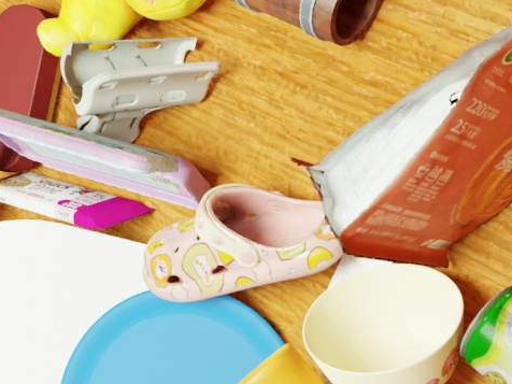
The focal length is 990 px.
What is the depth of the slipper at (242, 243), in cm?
81.5
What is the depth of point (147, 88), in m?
0.848
